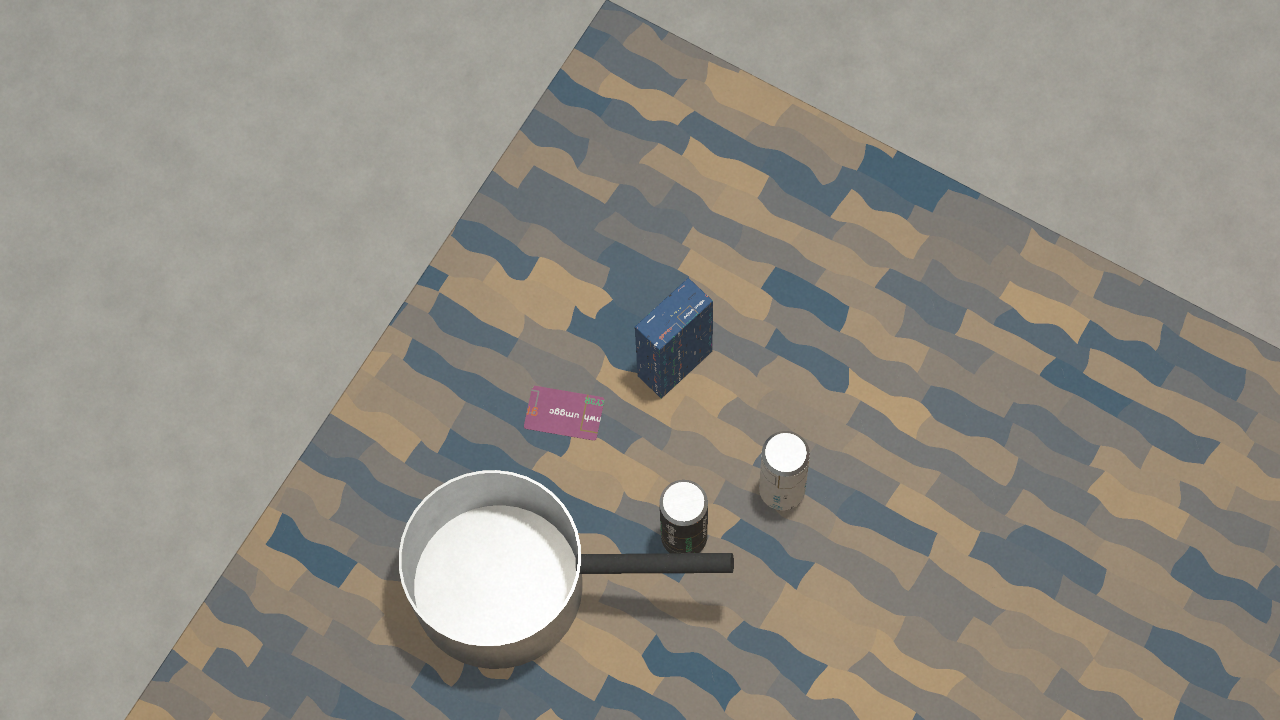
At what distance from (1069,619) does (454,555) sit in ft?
2.291

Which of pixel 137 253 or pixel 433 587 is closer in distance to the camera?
pixel 433 587

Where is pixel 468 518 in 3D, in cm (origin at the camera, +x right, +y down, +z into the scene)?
(-19.6, 18.1, 300.9)

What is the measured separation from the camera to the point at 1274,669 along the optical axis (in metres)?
2.932

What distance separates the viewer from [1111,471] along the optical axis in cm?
301.7

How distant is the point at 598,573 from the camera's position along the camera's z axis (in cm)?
287.5

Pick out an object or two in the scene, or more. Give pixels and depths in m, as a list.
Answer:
- can (684, 517): 2.868 m
- box (674, 338): 2.920 m

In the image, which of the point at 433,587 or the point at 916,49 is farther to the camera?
the point at 916,49

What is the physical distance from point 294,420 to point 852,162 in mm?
1088

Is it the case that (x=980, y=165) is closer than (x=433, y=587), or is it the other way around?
(x=433, y=587)

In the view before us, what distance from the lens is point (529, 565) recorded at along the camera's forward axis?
298.8 centimetres

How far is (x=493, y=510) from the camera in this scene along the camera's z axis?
9.880 feet

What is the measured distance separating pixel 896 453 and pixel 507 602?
1.570ft

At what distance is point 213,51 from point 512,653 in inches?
60.07

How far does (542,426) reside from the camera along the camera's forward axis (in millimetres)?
3049

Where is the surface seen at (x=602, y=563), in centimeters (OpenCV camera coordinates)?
(-4.1, 22.2, 286.7)

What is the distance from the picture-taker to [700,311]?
2.923 m

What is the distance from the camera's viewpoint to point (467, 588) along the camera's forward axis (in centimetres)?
298.0
